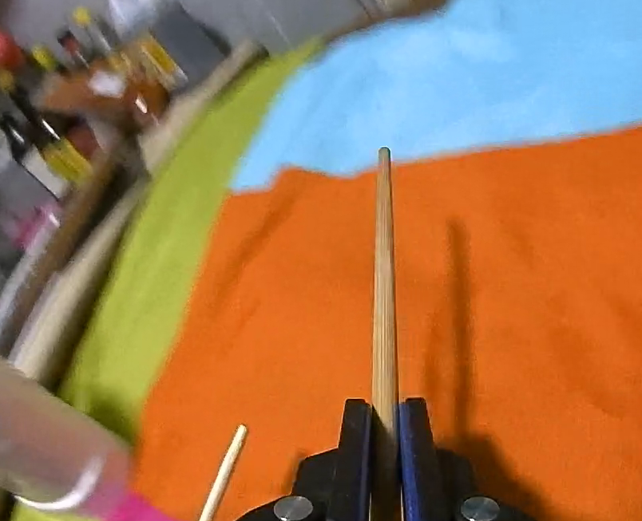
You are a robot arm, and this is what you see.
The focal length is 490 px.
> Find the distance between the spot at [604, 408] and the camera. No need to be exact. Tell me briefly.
In this image, the depth of the spot at [604, 408] is roughly 0.12 metres.
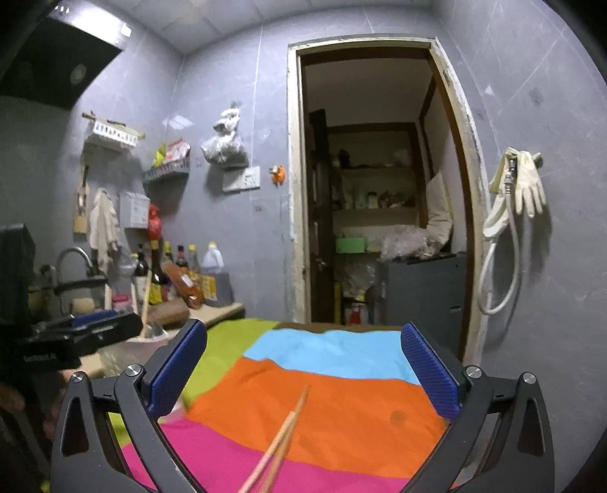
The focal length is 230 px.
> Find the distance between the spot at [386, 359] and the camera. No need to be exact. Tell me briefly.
In this image, the depth of the spot at [386, 359] is roughly 0.38 metres.
